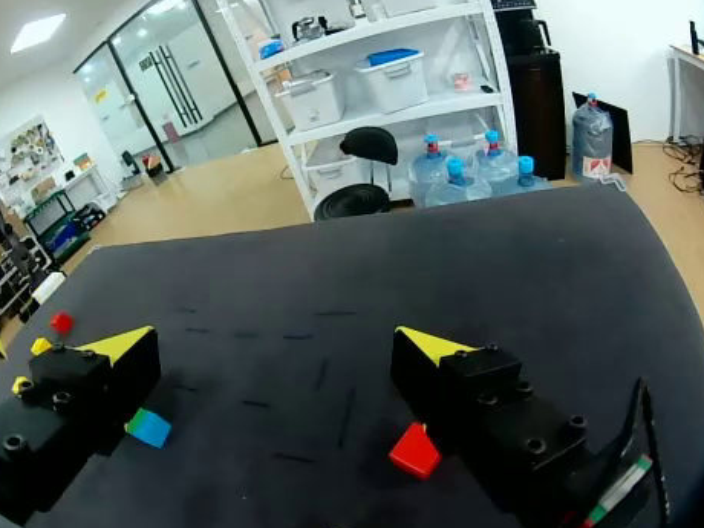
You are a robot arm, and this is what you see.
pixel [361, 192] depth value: 133 centimeters
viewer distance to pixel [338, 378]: 29 centimeters
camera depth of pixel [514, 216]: 38 centimeters
